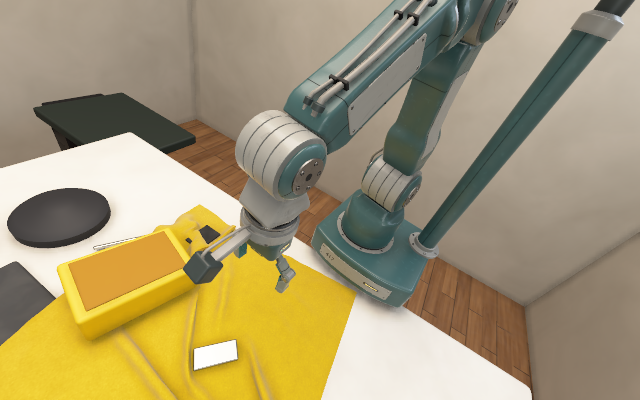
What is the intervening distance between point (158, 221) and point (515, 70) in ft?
5.299

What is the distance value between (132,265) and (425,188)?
1648mm

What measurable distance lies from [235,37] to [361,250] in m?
1.933

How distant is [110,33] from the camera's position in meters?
1.645

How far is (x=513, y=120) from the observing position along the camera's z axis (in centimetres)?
50.6

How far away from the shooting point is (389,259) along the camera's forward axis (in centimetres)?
69.0

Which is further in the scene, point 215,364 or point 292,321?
point 292,321

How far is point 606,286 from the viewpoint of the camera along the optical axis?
1.333 meters

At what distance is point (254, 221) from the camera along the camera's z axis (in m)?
0.294

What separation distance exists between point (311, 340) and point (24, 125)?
2040 mm

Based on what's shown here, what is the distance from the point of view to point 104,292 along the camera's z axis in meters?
0.473

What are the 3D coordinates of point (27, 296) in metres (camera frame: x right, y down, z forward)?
(-0.555, 0.183, 0.507)

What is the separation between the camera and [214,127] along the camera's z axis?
8.161ft

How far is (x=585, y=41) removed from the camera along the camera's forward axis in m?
0.411

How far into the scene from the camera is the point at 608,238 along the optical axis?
1404mm

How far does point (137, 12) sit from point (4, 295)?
6.319 ft

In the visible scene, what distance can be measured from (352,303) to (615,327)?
136.2 cm

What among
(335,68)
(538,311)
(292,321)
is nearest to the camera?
(335,68)

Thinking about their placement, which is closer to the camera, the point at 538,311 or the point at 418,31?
the point at 418,31

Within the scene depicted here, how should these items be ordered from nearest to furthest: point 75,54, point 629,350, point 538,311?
point 629,350 < point 75,54 < point 538,311

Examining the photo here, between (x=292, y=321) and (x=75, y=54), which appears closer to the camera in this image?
(x=292, y=321)

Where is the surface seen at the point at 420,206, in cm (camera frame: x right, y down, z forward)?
(69.4, 4.5, 184.4)

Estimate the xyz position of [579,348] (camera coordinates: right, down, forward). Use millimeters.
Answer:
(1251, 716, 1287)
